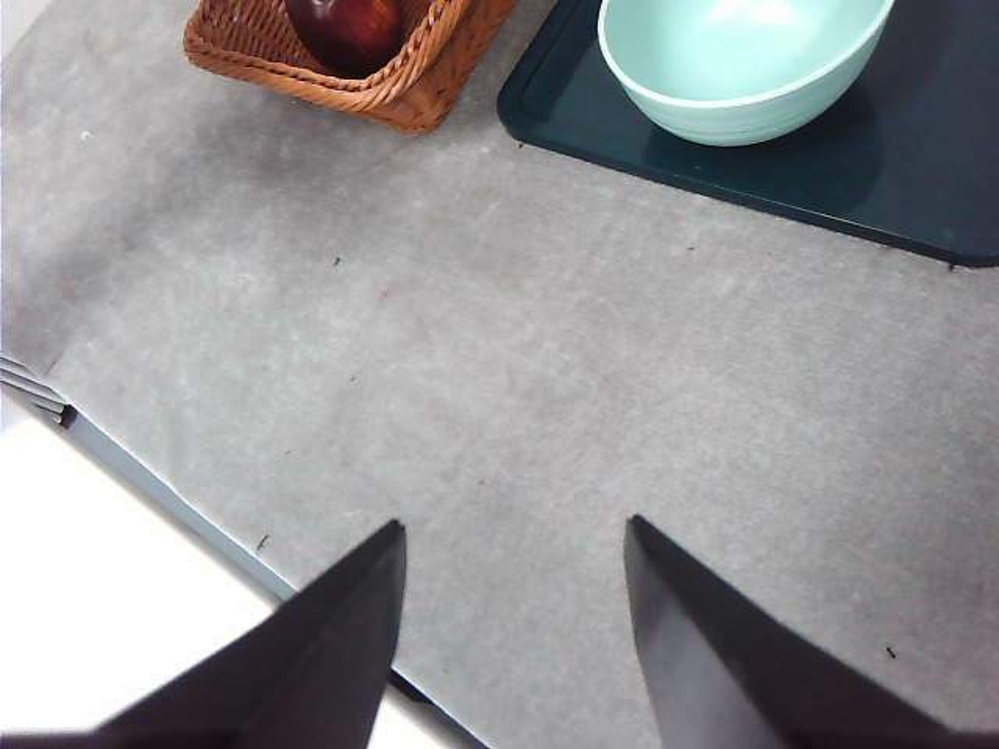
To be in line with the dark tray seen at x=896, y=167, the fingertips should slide 6.4 in to the right.
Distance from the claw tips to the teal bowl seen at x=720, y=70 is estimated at 12.1 in.
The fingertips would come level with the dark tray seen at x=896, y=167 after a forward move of 8.1 in.
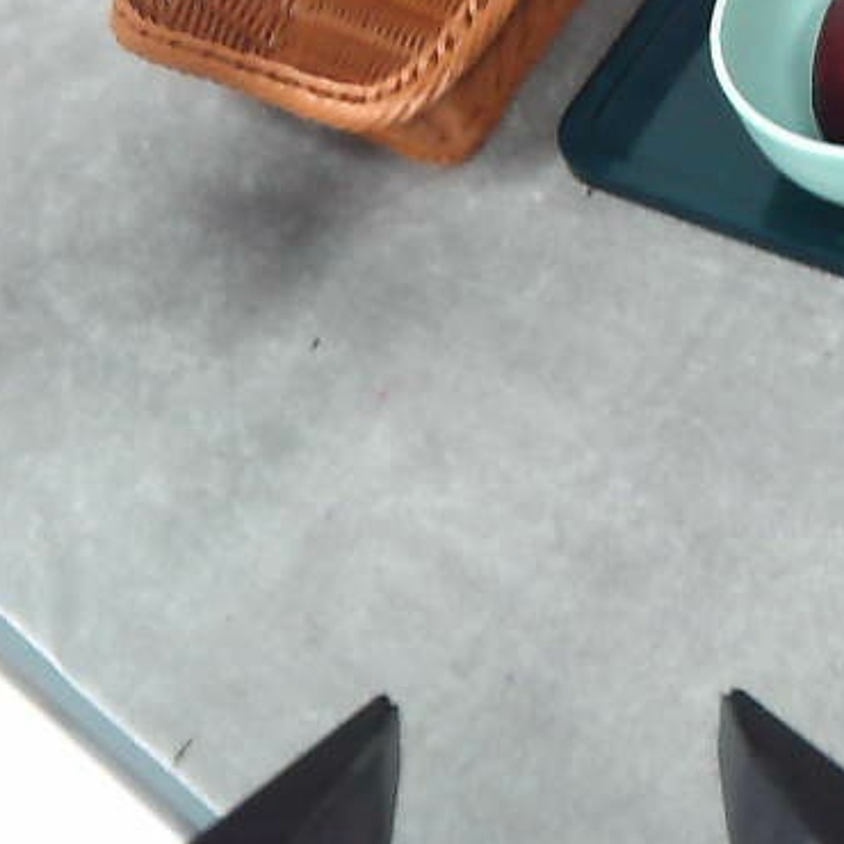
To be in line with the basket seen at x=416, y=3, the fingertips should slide 2.4 in to the left.
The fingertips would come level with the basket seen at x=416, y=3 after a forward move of 15.7 in.
